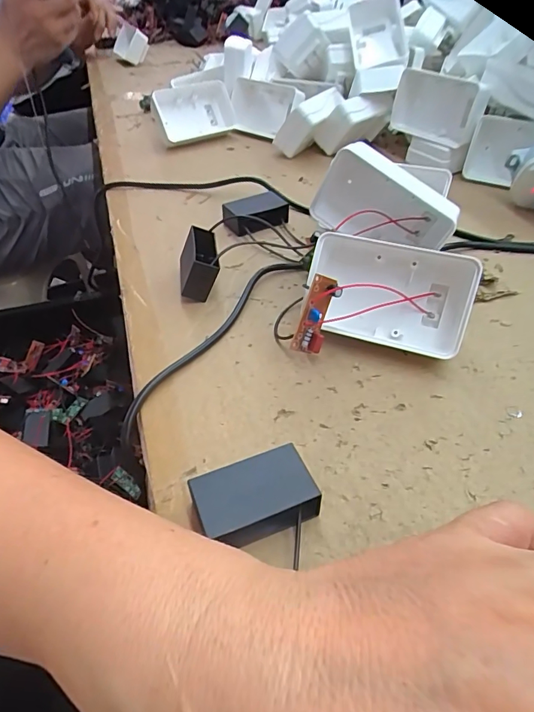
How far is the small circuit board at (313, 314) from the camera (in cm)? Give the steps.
Endpoints: (329, 277), (302, 351)
Real size ≈ 4.5 cm
Size in pixels = √((329 − 302)² + (351 − 277)²) = 79 px
Focal length ≈ 450 px
Depth = focal length × real size / size in pixels = 450 × 4.5 / 79 = 25.6 cm
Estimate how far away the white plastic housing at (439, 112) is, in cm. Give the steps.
Endpoints: (396, 89), (483, 114)
Real size ≈ 8.9 cm
Size in pixels = √((483 − 396)² + (114 − 89)²) = 91 px
Depth = focal length × real size / size in pixels = 450 × 8.9 / 91 = 44.0 cm
